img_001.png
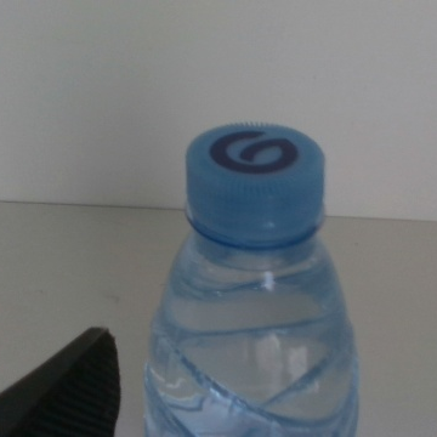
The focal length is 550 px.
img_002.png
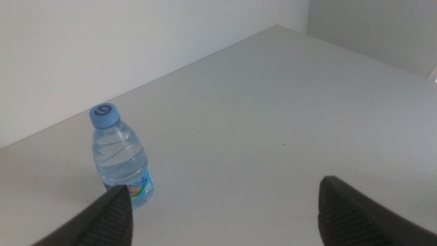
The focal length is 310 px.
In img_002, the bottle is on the left.
